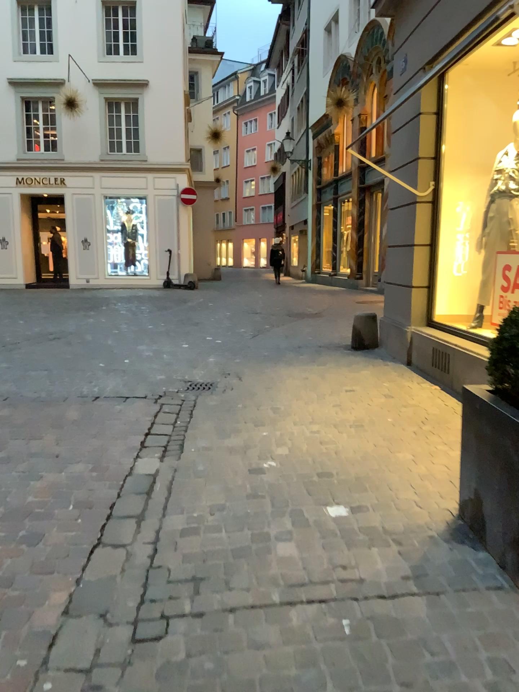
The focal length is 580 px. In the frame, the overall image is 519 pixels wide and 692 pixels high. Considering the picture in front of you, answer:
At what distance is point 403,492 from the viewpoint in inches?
111

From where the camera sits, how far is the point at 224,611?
1.96 metres

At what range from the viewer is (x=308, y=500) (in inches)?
109

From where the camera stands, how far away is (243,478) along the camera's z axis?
3041 mm

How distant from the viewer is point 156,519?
2.62 meters

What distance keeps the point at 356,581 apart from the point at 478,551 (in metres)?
0.54

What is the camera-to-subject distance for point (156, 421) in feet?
13.2

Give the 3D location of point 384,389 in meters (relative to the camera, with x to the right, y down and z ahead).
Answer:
(1.03, 0.42, 4.72)

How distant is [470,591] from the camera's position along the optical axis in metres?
2.01

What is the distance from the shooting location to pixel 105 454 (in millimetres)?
3410

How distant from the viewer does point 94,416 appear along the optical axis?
4.13 metres

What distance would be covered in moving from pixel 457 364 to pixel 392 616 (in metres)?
3.22

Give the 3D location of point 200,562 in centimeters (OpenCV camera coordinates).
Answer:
(-23, 88, 226)

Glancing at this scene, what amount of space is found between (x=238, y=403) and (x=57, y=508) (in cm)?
194

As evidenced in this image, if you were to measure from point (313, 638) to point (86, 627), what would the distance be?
29.3 inches

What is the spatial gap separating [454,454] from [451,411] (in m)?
0.89

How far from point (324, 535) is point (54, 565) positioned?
1.09 m

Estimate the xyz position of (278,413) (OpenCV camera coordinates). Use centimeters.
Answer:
(14, 54, 416)
